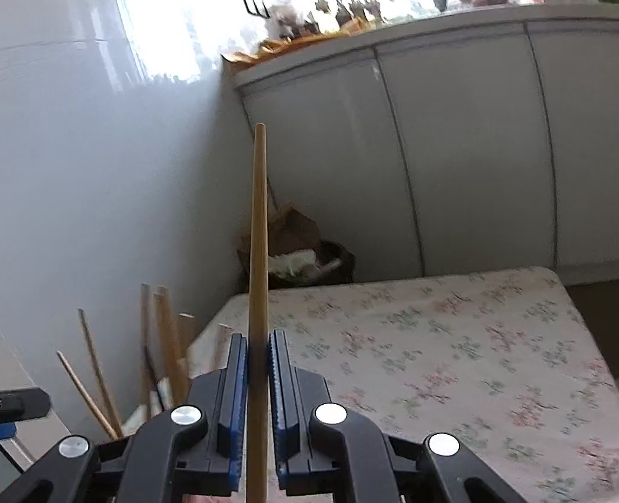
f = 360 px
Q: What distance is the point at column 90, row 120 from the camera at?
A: 20.2 inches
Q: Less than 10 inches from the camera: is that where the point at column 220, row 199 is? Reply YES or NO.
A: NO
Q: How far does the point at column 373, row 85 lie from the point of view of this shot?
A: 32.5 inches
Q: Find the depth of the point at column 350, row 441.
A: 2.7 inches
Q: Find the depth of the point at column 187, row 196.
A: 28.9 inches
